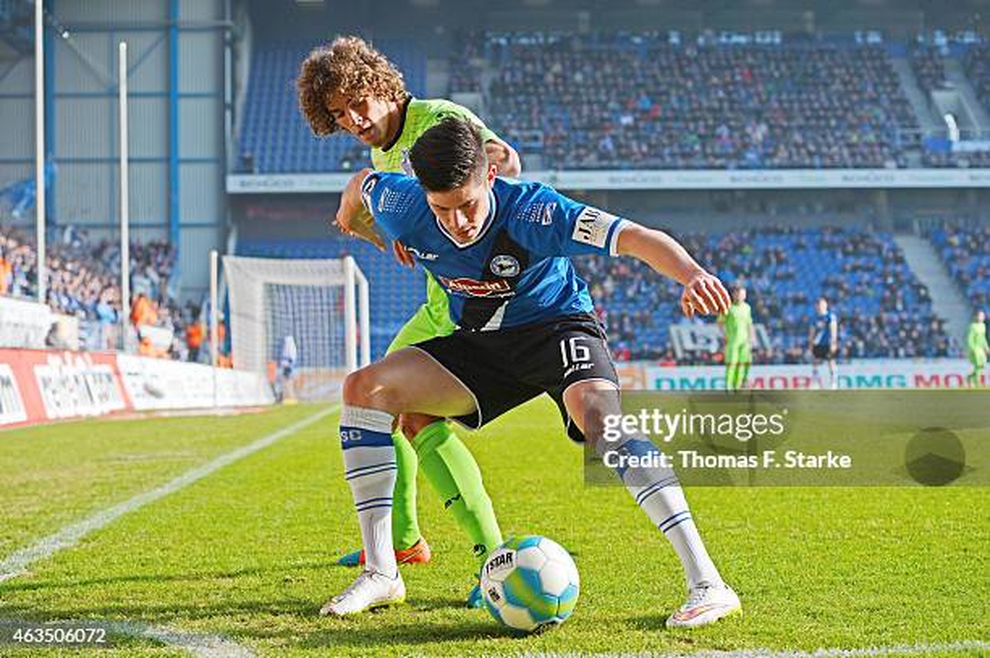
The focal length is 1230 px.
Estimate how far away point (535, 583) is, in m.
3.617
